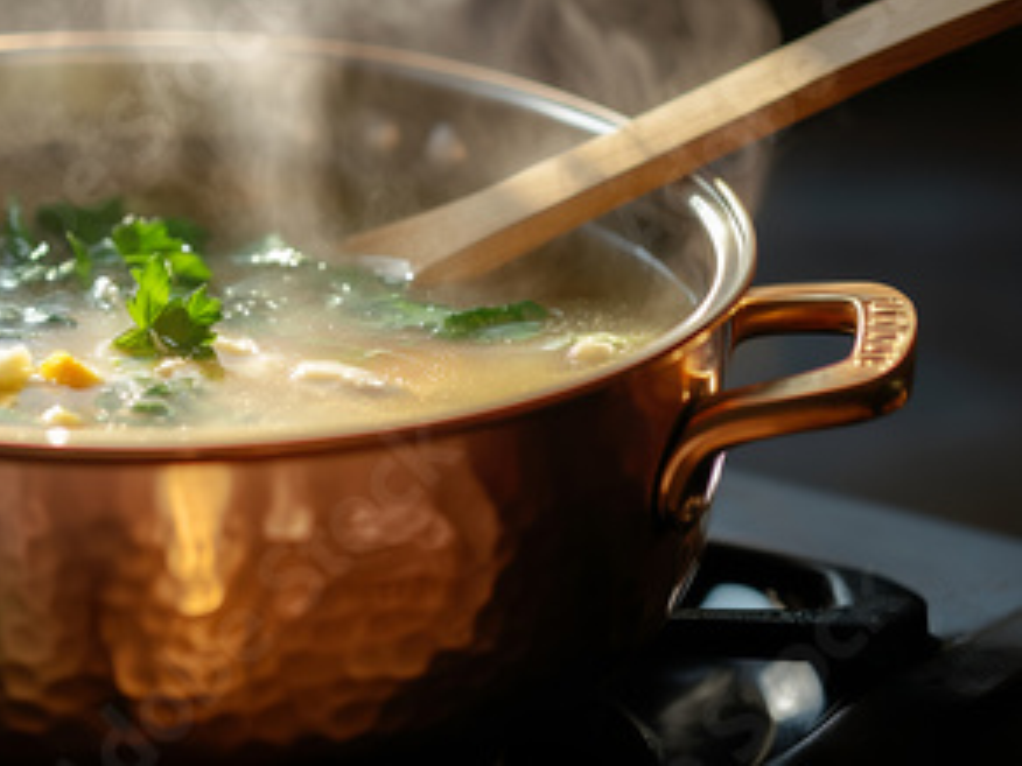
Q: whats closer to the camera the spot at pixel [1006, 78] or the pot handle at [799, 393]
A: pot handle at [799, 393]
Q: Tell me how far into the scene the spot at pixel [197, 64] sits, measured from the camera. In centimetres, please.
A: 63.8
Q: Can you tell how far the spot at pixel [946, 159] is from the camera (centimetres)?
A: 95.2
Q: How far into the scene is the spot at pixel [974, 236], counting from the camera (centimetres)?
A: 88.6
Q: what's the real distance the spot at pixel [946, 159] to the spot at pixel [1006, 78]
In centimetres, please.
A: 10.4
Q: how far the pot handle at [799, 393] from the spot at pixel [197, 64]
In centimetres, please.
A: 17.0
